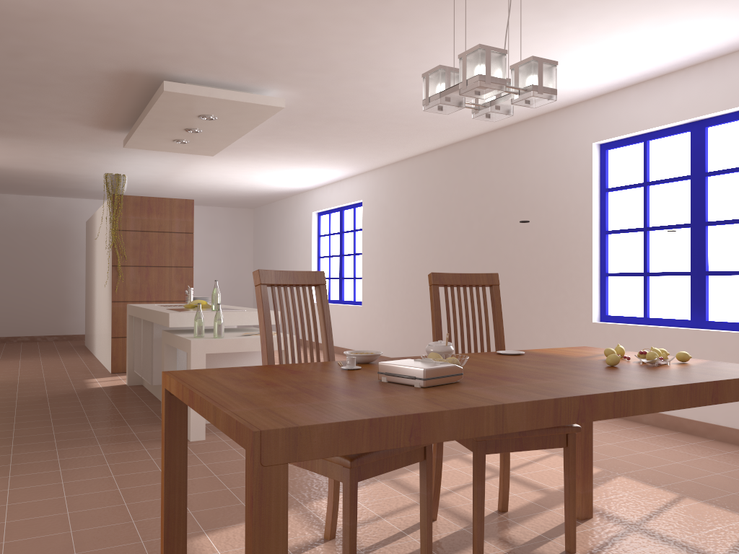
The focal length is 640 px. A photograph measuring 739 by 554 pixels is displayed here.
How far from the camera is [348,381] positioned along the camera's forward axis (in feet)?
5.80

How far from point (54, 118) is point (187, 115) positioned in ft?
5.10

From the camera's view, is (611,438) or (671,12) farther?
(611,438)

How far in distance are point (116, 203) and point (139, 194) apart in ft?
12.5

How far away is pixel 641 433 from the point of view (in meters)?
4.35

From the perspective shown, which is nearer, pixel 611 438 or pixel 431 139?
pixel 611 438

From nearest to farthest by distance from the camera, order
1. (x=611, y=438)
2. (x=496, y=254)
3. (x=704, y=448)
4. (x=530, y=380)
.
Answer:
(x=530, y=380), (x=704, y=448), (x=611, y=438), (x=496, y=254)

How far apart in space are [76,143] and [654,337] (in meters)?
5.92

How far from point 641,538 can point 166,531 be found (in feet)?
5.98

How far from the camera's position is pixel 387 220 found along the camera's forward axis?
8.01 metres

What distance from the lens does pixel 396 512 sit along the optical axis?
2.82 meters

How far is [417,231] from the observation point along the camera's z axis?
740 centimetres

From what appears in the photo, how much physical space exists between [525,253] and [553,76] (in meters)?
3.94

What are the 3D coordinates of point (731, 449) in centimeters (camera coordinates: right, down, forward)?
(223, 106, 394)

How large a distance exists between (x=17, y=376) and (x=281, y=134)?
385 centimetres

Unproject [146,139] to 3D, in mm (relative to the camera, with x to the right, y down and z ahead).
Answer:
(-2098, -1291, 6011)

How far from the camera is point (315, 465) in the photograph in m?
2.07

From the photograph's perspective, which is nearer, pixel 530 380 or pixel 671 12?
pixel 530 380

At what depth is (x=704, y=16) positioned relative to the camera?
11.6 feet

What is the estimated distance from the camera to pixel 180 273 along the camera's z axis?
7.48 meters

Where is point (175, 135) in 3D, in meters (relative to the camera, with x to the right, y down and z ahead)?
(-1.78, -1.29, 5.86)

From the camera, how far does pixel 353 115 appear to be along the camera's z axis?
567 cm

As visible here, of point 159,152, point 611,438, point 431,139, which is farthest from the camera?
point 159,152
